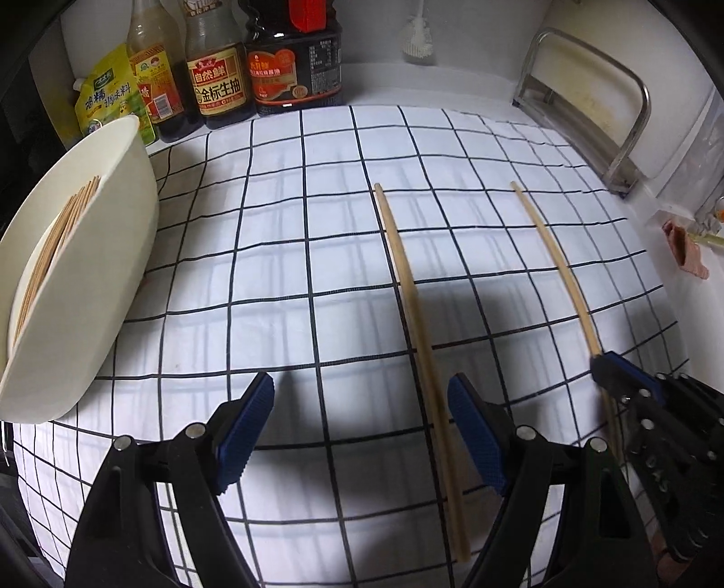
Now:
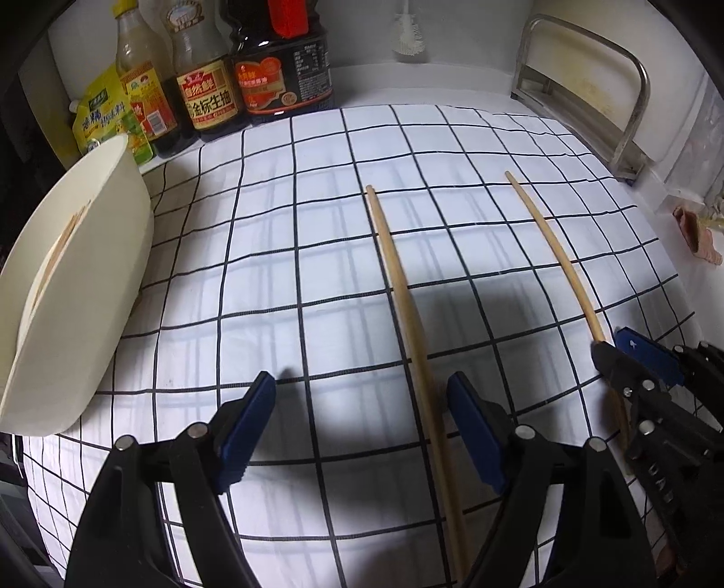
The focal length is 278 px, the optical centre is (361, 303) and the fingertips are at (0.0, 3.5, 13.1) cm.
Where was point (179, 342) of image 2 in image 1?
[187, 327]
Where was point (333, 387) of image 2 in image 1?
[343, 373]
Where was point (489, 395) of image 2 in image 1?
[487, 389]
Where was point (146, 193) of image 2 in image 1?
[153, 176]
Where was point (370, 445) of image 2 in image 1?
[378, 429]
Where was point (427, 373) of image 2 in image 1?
[430, 363]
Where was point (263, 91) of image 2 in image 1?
[274, 82]
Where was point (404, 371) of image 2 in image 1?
[409, 359]
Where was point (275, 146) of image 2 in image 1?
[285, 138]
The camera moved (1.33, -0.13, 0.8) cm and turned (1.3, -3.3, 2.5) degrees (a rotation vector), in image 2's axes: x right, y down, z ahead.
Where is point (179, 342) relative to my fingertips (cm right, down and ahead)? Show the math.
Same point in image 1: (187, 327)
Lens distortion: too large to triangulate
Depth by eye ≈ 13.6 cm
Right of the camera ≈ -10.6 cm
Down from the camera ≈ 2.2 cm
Offset = (right, down, depth) - fingertips = (-10.6, 2.2, 13.6) - (0.0, 3.5, 13.1) = (-10.6, -1.3, 0.5) cm
If I closed now, would that point be between the fingertips? no
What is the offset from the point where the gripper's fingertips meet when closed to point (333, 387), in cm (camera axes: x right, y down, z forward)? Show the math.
Same point in image 1: (343, 373)
Lens distortion: small
Without the rotation = (343, 373) rotated by (-1.3, 3.3, -2.5) degrees = (362, 380)
Shift in x = 362 - 333 = 29 px
Pixels from centre = 362 - 361 = 1 px
Depth = (focal length × move right - pixels from centre × move ahead) / shift = (278 × 1.33 - 1 × 0.8) / 29 = (369.74 - 0.8) / 29 = 368.94 / 29 = 12.7 cm
Right of the camera = (x - centre x) × depth / focal length = (333 - 361) × 12.7 / 278 = -1.3 cm
Down from the camera = (y - centre y) × depth / focal length = (387 - 303) × 12.7 / 278 = 3.8 cm
Offset = (right, down, depth) - fingertips = (-1.3, 3.8, 12.7) - (0.0, 3.5, 13.1) = (-1.3, 0.3, -0.4) cm
If I closed now, would that point be between the fingertips? yes
